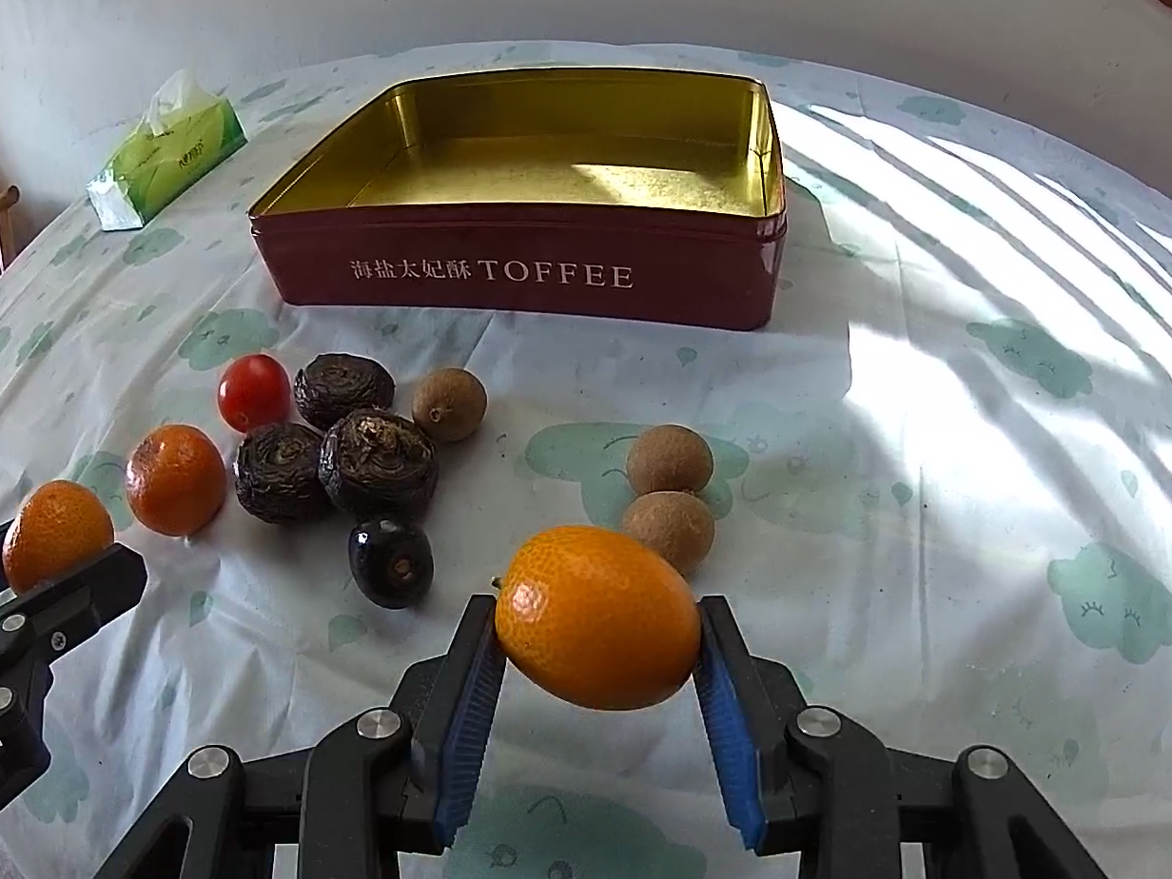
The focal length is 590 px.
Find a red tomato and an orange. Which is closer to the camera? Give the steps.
Red tomato: pixel (255, 385), depth ~ 19.0 cm
Orange: pixel (598, 621), depth ~ 9.8 cm
Comparison: 9.8 < 19.0
Answer: orange
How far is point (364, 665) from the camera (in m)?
0.151
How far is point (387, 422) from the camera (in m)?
0.166
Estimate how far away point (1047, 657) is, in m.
0.138
